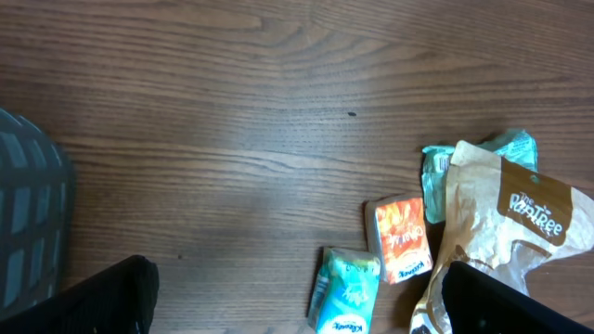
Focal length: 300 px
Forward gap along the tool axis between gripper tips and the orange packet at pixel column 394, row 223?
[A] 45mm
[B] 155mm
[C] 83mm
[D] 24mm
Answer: B
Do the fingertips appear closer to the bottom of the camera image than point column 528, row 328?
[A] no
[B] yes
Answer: A
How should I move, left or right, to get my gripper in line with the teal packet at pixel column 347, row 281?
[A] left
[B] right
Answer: B
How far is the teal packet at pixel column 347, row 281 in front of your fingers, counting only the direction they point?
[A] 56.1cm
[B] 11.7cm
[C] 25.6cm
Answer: B
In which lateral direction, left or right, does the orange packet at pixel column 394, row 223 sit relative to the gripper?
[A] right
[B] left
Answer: A
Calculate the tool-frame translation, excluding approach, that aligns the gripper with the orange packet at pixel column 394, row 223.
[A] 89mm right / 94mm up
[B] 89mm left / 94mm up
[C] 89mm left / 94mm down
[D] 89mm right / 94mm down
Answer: D
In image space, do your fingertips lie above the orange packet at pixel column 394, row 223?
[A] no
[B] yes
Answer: A
